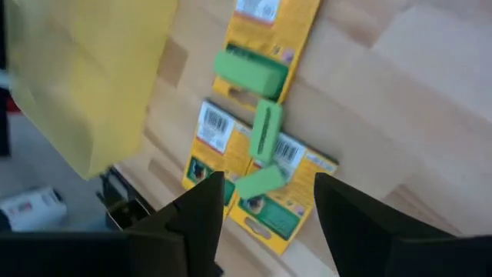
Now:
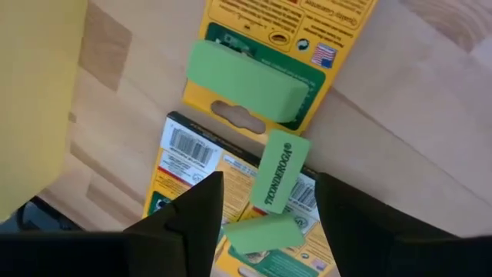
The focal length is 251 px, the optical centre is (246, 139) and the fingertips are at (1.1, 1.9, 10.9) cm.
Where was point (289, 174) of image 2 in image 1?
[271, 131]
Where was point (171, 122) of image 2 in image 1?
[205, 104]
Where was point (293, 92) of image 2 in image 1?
[270, 77]
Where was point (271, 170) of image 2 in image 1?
[260, 128]
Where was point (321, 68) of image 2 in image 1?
[287, 62]
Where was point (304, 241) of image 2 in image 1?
[288, 190]
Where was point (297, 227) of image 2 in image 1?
[282, 177]
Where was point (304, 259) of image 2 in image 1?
[289, 206]
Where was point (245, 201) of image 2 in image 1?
[249, 159]
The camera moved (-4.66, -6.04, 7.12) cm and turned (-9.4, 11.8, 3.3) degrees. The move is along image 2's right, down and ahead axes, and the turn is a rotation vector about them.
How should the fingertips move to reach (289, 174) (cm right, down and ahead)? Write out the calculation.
Match in image 1: (271, 131)
Lens distortion: small
Without the rotation = (271, 131) rotated by (9.4, -11.8, -3.3) degrees = (217, 89)
Parallax in y = 89 - 174 = -85 px
Pixels from centre = 89 - 139 = -50 px
Depth = (focal length × move down - pixels from centre × move ahead) / parallax = (251 × (-6.04) - (-50) × 7.12) / (-85) = (-1516.04 - (-356)) / (-85) = -1160.04 / (-85) = 13.6 cm
Right of the camera = (x - centre x) × depth / focal length = (289 - 246) × 13.6 / 251 = 2.3 cm
Down from the camera = (y - centre y) × depth / focal length = (174 - 139) × 13.6 / 251 = 1.9 cm
From the fingertips = (right, down, depth) - fingertips = (2.3, 1.9, 13.6) - (1.1, 1.9, 10.9) = (1.2, 0.0, 2.7) cm
Would closing now pinch that exact spot? no
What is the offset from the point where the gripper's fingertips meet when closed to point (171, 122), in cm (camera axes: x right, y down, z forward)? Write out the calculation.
Match in image 1: (205, 104)
Lens distortion: small
Without the rotation = (205, 104) rotated by (9.4, -11.8, -3.3) degrees = (143, 61)
Parallax in y = 61 - 122 = -61 px
Pixels from centre = 61 - 139 = -78 px
Depth = (focal length × move down - pixels from centre × move ahead) / parallax = (251 × (-6.04) - (-78) × 7.12) / (-61) = (-1516.04 - (-555.36)) / (-61) = -960.68 / (-61) = 15.7 cm
Right of the camera = (x - centre x) × depth / focal length = (171 - 246) × 15.7 / 251 = -4.7 cm
Down from the camera = (y - centre y) × depth / focal length = (122 - 139) × 15.7 / 251 = -1.1 cm
From the fingertips = (right, down, depth) - fingertips = (-4.7, -1.1, 15.7) - (1.1, 1.9, 10.9) = (-5.8, -3.0, 4.8) cm
Would closing now pinch that exact spot? no
